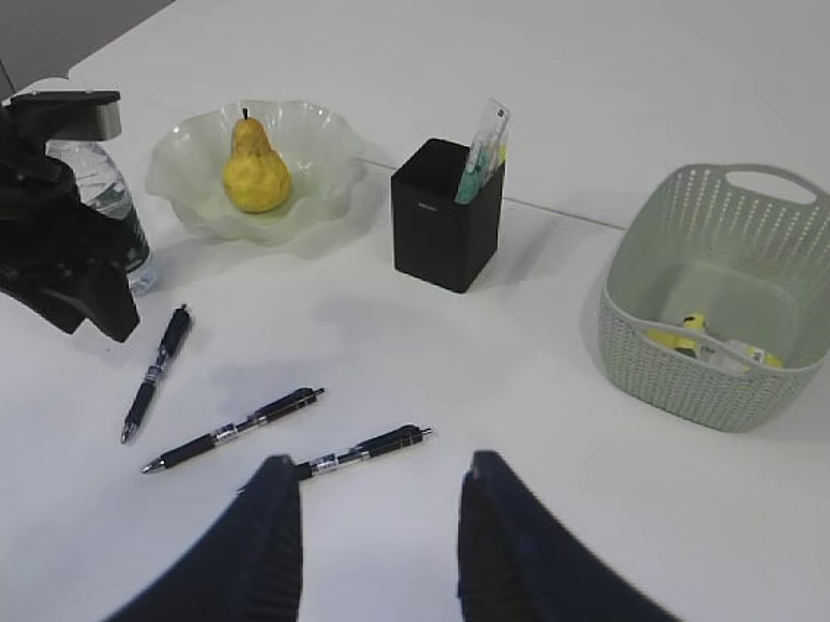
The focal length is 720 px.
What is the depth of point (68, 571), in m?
0.489
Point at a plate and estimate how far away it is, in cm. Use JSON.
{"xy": [188, 154], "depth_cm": 76.4}
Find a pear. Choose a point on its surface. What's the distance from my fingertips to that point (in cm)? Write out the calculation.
Where the fingertips would meet: at (374, 473), depth: about 12.1 cm
Pear: at (256, 163), depth: about 70.5 cm
Ahead = object depth - fingertip depth = 70.5 - 12.1 = 58.4 cm
Right of the fingertips: about -12.1 cm
Down from the fingertips: about -18.2 cm
Distance = sqrt(ahead^2 + right^2 + down^2) = sqrt(58.4^2 + (-12.1)^2 + (-18.2)^2) = 62.4 cm
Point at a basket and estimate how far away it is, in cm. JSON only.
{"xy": [672, 368], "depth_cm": 49.6}
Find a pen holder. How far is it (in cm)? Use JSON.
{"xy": [447, 211], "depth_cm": 58.6}
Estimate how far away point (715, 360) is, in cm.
55.9
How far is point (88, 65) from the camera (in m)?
1.009
